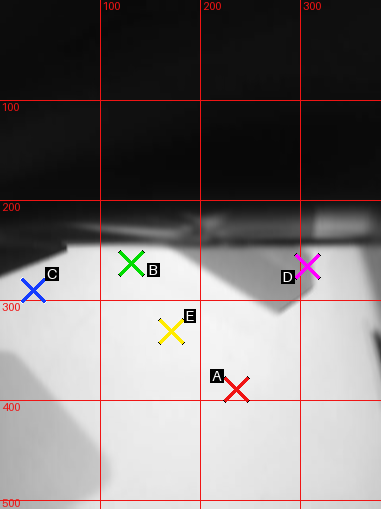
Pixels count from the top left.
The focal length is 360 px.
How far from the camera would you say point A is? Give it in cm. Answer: ~37.4cm
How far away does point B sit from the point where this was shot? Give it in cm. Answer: ~39.3cm
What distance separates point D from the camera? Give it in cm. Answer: ~47.1cm
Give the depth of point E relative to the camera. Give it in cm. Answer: ~36.9cm
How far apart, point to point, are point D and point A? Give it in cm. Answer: ~18.8cm
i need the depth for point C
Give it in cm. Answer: ~31.0cm
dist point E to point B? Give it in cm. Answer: ~8.7cm
